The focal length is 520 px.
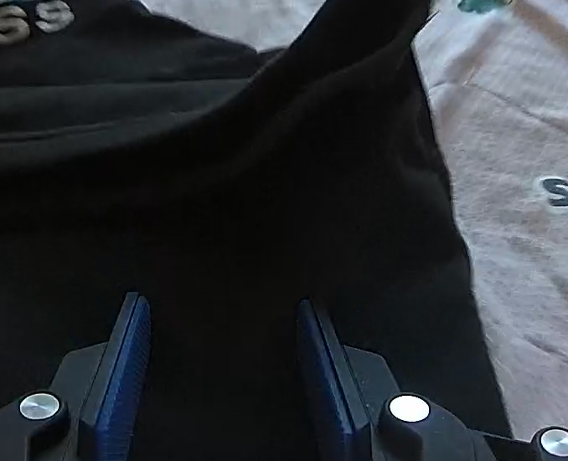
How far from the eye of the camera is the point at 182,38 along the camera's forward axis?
23.0 cm

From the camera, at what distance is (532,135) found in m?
0.219

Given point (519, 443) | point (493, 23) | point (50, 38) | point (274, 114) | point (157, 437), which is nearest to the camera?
point (519, 443)

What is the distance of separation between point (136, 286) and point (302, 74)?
0.234ft

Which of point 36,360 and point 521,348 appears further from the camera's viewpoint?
point 521,348

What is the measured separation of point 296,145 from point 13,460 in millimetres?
102

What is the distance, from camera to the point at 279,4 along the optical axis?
10.75 inches

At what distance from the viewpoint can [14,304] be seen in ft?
0.410

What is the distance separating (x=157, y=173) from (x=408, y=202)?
0.071 metres

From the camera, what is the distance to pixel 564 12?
29.7cm

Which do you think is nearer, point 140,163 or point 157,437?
point 157,437

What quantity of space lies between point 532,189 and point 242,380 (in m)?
0.148

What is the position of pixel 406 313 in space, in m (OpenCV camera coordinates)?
(0.033, 0.022, 0.135)

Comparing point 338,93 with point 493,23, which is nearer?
point 338,93

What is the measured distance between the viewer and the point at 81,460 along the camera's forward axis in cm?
6.8

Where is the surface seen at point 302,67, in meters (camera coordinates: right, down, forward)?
(0.005, -0.043, 0.131)

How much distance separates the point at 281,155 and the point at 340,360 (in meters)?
0.061

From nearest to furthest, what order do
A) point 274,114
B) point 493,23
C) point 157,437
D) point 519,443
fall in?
point 519,443, point 157,437, point 274,114, point 493,23

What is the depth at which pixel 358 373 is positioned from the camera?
0.310 feet

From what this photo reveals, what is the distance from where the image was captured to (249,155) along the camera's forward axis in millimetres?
137

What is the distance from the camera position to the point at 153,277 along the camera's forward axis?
0.134 meters

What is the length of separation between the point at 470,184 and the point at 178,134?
122mm

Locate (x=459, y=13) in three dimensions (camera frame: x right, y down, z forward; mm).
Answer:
(110, -128, 279)
